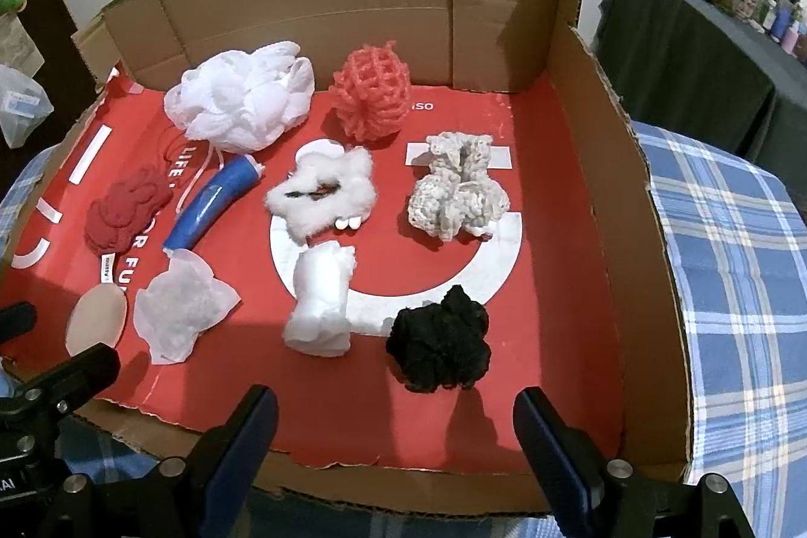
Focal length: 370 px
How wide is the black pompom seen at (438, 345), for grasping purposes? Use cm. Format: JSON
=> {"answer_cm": 3.8}
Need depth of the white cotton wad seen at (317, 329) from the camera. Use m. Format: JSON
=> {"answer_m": 0.153}
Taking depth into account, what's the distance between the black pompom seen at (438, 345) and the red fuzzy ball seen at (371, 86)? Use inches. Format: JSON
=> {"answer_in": 5.6}
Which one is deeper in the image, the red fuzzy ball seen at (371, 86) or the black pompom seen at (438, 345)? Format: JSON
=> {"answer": "red fuzzy ball"}
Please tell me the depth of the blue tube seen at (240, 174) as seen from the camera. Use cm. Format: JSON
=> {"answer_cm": 20.0}
